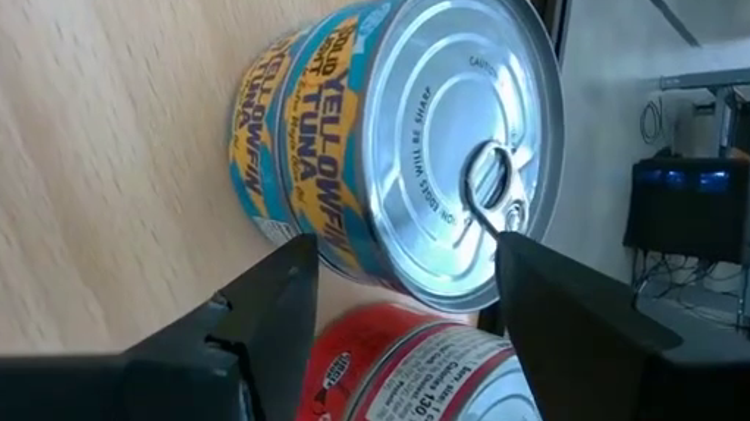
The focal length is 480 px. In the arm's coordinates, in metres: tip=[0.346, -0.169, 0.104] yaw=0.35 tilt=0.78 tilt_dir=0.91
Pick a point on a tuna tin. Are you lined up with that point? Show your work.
Tuna tin: at (395, 135)
Spot straight below the gripper: (393, 255)
Offset right in the image ≈ 0.000 m
Offset up in the image ≈ 0.028 m
Image right, in the arm's axes = (cos(yaw), sin(yaw)) = (cos(0.35), sin(0.35)) = (0.939, 0.343)
Image up, in the arm's axes = (-sin(yaw), cos(yaw)) = (-0.343, 0.939)
Move = offset right × image right + offset up × image up = 0.000 × (0.939, 0.343) + 0.028 × (-0.343, 0.939) = (-0.010, 0.026) m
New position = tip + move = (0.346, -0.169) + (-0.010, 0.026) = (0.336, -0.143) m
Length of the move = √((-0.010)² + 0.026²) = 0.028 m
Lined up (within 0.02 m)? 0.028 ≥ 0.02, so no
